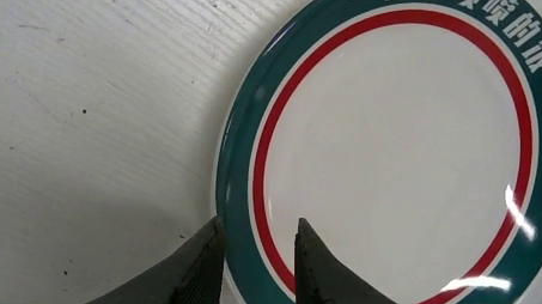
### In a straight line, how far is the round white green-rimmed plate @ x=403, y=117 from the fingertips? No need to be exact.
about 0.12 m

